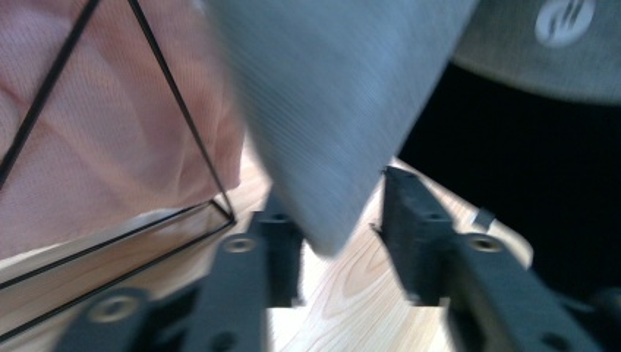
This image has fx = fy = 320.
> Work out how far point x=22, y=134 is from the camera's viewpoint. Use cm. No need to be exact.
About 12 centimetres
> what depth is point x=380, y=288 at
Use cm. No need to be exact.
About 27 centimetres
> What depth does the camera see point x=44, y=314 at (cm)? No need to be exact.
About 18 centimetres
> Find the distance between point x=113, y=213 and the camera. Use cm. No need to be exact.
About 17 centimetres
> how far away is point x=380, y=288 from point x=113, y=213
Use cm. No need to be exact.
About 21 centimetres
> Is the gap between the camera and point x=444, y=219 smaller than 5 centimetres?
Nope
